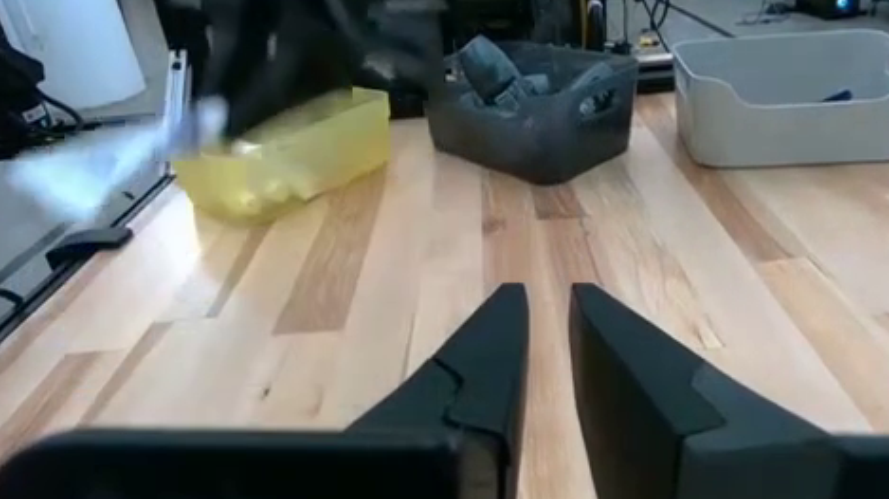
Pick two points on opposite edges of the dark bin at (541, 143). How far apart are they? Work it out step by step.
True size ≈ 19.1 cm
Edge pixels: (431, 99), (630, 126)
Apparent size = √((630 - 431)² + (126 - 99)²) = 201 px
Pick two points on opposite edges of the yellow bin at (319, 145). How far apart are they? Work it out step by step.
True size ≈ 18.9 cm
Edge pixels: (194, 202), (387, 118)
Apparent size = √((387 - 194)² + (202 - 118)²) = 210 px
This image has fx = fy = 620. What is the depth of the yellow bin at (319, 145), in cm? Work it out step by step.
Distance = focal length × true size / apparent size = 620 × 18.9 / 210 = 55.8 cm
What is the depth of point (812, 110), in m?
0.496
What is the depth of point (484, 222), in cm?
49.0
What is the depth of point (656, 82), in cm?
74.6
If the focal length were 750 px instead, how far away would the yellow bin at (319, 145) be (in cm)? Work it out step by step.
Distance = focal length × true size / apparent size = 750 × 18.9 / 210 = 67.5 cm
